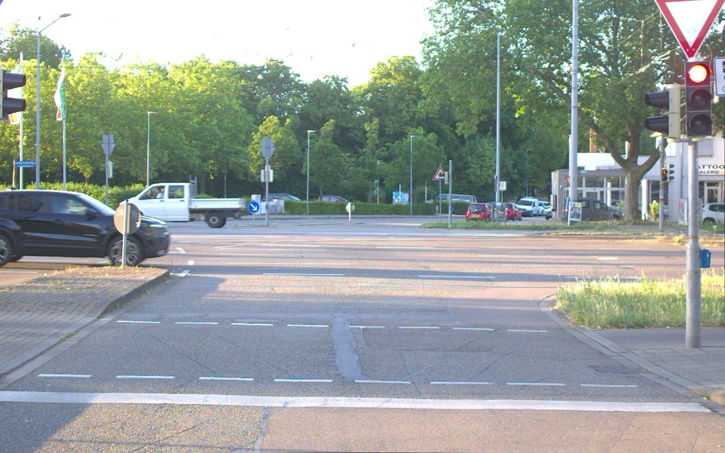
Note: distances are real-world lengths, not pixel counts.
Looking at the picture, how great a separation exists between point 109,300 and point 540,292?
26.7 ft

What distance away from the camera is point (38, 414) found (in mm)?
9328

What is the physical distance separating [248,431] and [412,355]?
4.76 metres

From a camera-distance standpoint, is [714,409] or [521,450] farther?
[714,409]

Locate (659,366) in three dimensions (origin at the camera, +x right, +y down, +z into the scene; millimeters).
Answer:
(3053, 1461, 13171)

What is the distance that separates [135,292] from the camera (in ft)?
61.2

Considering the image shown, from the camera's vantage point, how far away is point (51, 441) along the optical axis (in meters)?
8.36

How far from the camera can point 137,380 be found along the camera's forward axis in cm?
1126

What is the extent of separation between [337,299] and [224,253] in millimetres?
11339

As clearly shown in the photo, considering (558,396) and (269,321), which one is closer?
(558,396)

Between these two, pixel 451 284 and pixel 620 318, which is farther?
pixel 451 284

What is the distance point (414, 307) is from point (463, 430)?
9531 mm

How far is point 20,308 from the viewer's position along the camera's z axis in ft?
54.4

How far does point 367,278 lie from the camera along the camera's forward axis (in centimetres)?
2445

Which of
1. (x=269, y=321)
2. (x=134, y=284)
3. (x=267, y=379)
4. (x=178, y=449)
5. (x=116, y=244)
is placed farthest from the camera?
(x=116, y=244)

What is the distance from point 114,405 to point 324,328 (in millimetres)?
6150

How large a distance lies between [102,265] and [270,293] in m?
6.13

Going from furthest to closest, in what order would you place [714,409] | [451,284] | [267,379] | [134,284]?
[451,284], [134,284], [267,379], [714,409]

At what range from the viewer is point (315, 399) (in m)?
10.4

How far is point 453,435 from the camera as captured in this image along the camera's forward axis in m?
8.84

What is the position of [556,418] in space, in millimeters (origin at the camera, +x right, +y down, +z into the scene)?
(1451, 1444, 9594)

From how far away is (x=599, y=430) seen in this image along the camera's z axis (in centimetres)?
922

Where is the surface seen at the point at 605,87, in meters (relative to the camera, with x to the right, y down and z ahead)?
(11.83, -6.44, 62.45)
